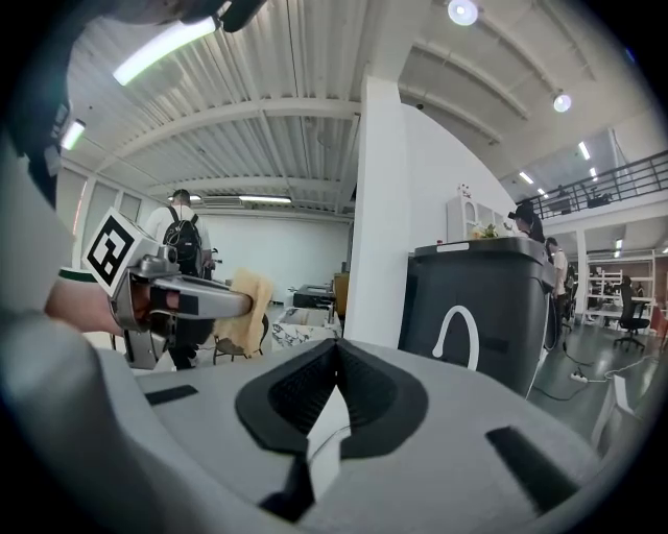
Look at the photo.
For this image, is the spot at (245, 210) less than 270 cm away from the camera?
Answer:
no
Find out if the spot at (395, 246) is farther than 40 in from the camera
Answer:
no
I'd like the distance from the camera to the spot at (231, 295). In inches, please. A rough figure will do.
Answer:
6 in
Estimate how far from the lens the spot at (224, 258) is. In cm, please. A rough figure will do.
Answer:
399 cm
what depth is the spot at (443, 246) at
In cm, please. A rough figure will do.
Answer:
52 cm
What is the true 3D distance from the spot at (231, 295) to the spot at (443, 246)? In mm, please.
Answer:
633 mm
